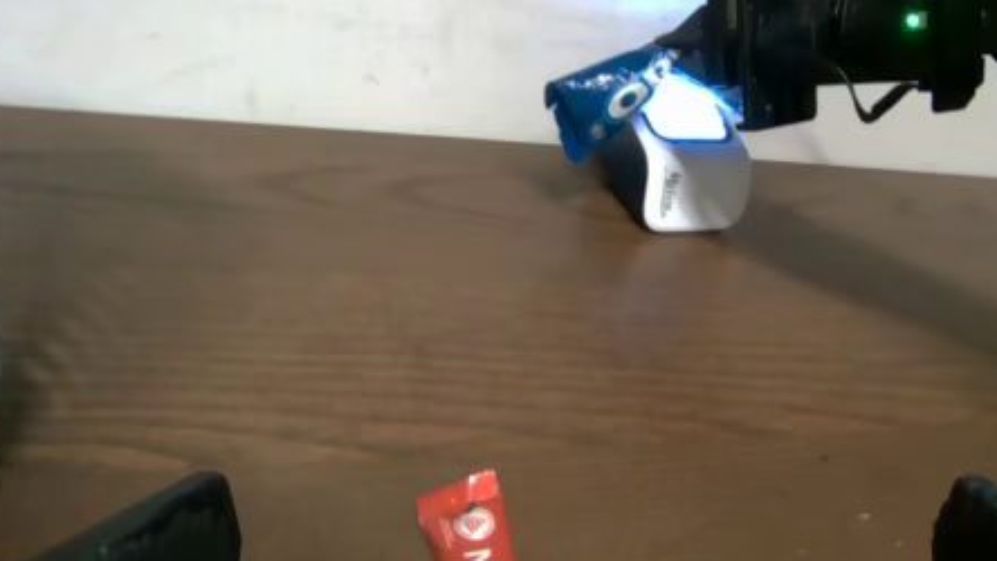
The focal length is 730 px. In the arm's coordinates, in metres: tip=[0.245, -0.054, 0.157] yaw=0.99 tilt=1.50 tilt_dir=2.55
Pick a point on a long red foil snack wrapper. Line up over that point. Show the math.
Long red foil snack wrapper: at (459, 512)
Going straight down, the gripper lands: below the image
Gap right in the image ≈ -0.018 m
Gap up in the image ≈ 0.132 m
Image right, in the arm's axes = (cos(yaw), sin(yaw)) = (cos(0.99), sin(0.99)) = (0.549, 0.836)
Image up, in the arm's axes = (-sin(yaw), cos(yaw)) = (-0.836, 0.549)
Move = gap right · image right + gap up · image up = -0.018 · (0.549, 0.836) + 0.132 · (-0.836, 0.549) = (-0.120, 0.057) m
New position = tip + move = (0.245, -0.054) + (-0.120, 0.057) = (0.125, 0.003) m
Length of the move = √((-0.120)² + 0.057²) = 0.133 m
Already lined up (within 0.02 m)? 0.133 ≥ 0.02, so no
